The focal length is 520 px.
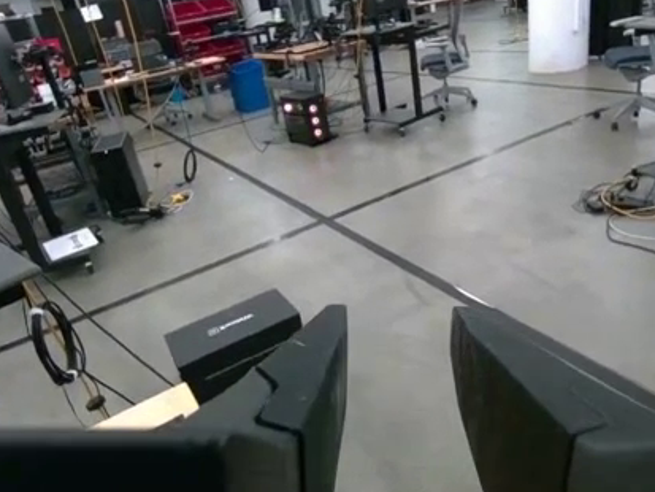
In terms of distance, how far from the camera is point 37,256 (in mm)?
3268

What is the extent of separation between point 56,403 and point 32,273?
4.377ft

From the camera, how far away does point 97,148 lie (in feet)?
12.743

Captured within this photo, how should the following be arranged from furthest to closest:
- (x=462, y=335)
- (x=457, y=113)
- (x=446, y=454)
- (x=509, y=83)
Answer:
1. (x=509, y=83)
2. (x=457, y=113)
3. (x=446, y=454)
4. (x=462, y=335)

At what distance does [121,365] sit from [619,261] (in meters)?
2.432

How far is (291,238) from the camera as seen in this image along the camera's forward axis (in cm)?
328.5

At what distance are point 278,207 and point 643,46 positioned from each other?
2.770m

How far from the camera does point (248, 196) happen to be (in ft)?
13.270

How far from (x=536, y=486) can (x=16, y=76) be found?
11.354 feet

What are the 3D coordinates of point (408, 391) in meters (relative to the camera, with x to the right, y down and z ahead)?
(0.313, 0.558, 1.973)

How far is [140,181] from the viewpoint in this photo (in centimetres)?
409.8

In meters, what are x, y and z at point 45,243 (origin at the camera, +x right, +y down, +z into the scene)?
(-1.821, -0.017, 3.392)

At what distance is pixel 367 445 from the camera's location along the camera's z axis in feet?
5.841

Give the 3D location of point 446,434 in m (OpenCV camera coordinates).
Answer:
(0.412, 0.649, 1.764)

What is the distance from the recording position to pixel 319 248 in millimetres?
3118

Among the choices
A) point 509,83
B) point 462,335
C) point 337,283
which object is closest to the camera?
point 462,335

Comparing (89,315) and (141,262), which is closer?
(89,315)

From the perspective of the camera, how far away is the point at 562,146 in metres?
3.967

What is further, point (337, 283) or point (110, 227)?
point (110, 227)

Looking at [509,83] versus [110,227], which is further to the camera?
[509,83]

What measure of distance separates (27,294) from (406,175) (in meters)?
3.128

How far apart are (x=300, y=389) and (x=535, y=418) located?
0.031m

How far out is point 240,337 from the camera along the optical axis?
208.0 cm
